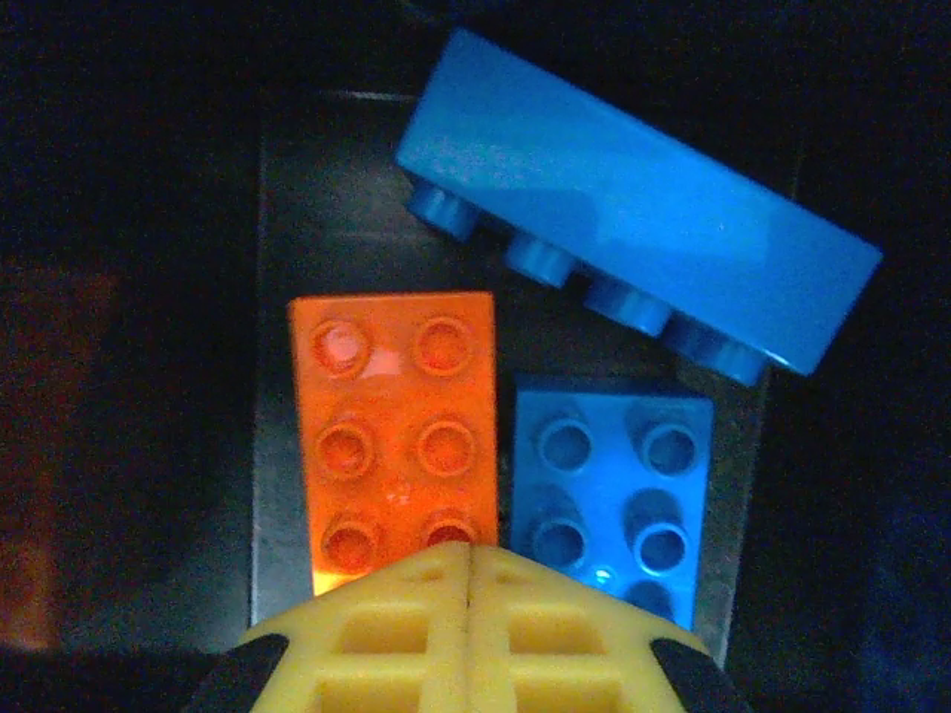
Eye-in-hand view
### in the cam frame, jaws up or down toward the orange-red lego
In the wrist camera frame, the gripper points at the orange-red lego by going up.

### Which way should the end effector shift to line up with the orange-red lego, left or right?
To line up with the orange-red lego, the gripper must shift left.

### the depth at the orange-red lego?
The distance from the camera to the orange-red lego is 92 mm.

